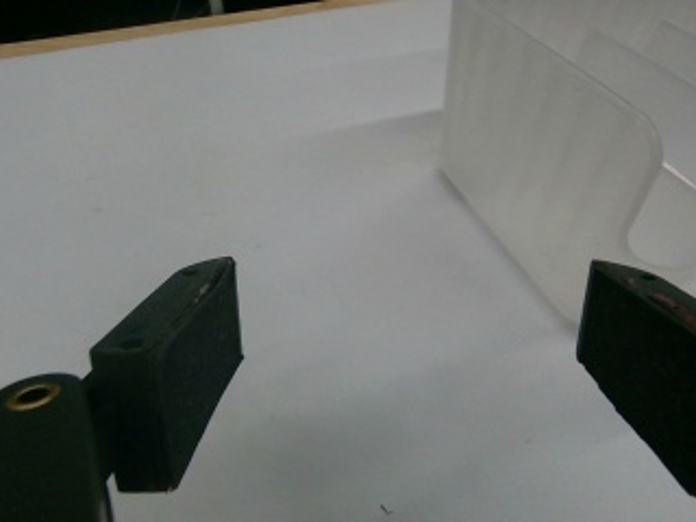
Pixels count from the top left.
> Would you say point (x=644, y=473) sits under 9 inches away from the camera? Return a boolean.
true
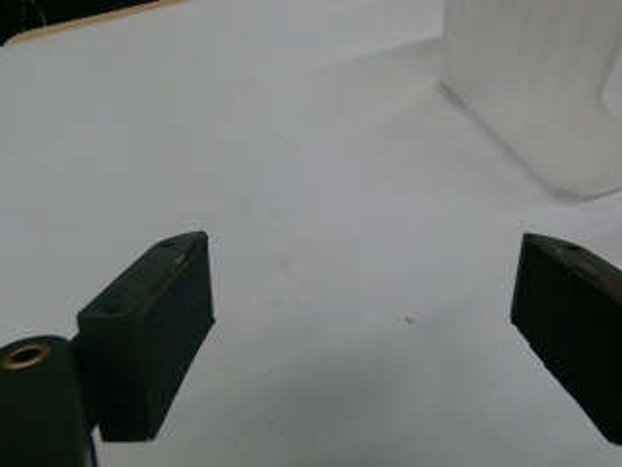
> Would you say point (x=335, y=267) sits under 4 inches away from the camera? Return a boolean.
false
